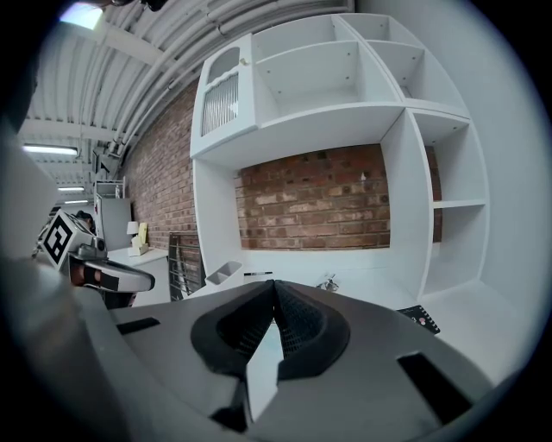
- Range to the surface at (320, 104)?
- about 46.0 cm
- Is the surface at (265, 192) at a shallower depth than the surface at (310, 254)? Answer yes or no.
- no
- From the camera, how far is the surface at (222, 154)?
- about 45.2 cm
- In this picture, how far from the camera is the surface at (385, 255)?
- about 41.2 cm
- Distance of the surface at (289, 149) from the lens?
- about 48.6 cm
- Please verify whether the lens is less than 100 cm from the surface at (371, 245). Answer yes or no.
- yes
